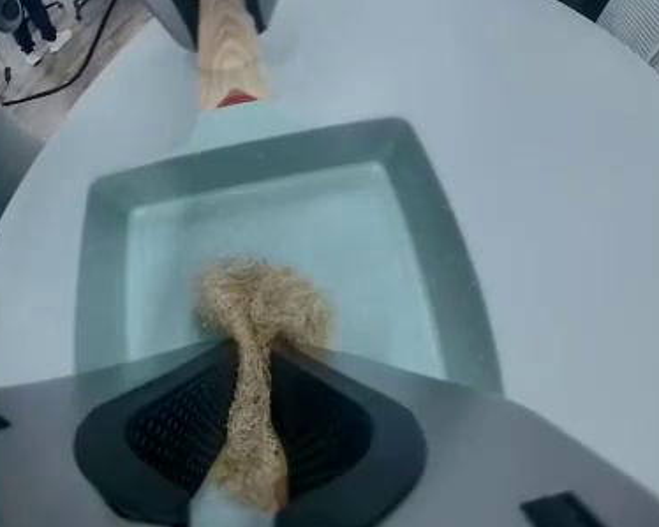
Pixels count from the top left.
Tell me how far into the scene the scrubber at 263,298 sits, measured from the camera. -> 11.0 centimeters.
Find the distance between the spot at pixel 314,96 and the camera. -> The depth is 15.0 centimeters.
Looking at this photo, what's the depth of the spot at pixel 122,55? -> Maybe 14.3 centimeters.
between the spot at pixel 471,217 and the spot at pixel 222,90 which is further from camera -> The spot at pixel 471,217 is the more distant one.
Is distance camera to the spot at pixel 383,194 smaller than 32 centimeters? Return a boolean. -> True
